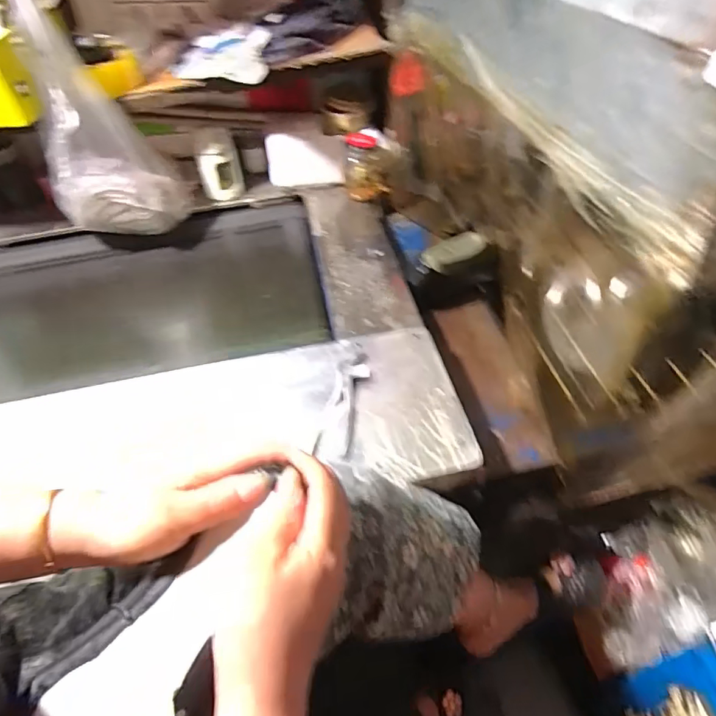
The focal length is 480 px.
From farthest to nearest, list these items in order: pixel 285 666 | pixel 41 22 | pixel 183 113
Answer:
pixel 183 113 > pixel 41 22 > pixel 285 666

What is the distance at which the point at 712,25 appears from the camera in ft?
0.873

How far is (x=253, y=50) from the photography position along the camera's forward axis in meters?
0.788

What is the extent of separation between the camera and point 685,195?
332 mm

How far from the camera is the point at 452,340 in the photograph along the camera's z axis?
0.824 m

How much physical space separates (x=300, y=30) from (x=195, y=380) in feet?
2.220

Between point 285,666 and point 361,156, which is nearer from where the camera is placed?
point 285,666

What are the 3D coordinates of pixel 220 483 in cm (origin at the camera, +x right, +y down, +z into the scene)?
(-9.3, 8.1, 33.9)

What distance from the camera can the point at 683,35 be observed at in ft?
0.928

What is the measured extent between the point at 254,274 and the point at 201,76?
0.360 meters

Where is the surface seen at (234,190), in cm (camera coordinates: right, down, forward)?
(-27.0, -37.1, 100.8)

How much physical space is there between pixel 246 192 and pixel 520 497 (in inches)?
31.92

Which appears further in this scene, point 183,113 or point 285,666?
point 183,113

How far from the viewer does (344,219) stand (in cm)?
101.1

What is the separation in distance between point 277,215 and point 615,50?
76.0cm

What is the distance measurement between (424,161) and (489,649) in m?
0.835

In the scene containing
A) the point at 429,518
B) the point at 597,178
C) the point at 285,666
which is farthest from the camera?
the point at 429,518

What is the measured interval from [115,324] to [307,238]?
38.2 centimetres

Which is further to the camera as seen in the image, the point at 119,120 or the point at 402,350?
the point at 119,120

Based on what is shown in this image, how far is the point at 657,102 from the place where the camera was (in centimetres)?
31.9

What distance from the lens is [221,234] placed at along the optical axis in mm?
968

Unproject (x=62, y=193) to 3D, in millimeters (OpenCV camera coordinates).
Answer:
(-535, -303, 839)

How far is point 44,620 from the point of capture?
1.366 feet
